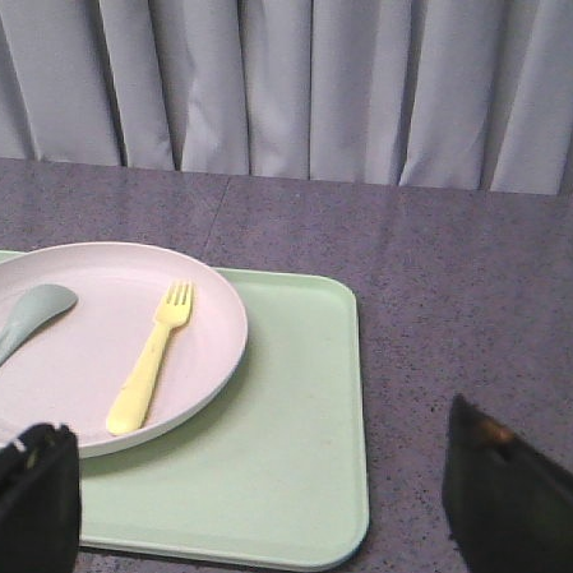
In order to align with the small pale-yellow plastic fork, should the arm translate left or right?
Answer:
left
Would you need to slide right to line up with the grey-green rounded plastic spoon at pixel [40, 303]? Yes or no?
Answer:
No
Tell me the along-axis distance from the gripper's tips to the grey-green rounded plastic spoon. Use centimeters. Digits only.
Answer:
34.1
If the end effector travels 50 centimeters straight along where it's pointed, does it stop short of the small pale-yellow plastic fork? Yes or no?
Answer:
No
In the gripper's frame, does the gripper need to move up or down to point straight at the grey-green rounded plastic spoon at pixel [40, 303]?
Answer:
down
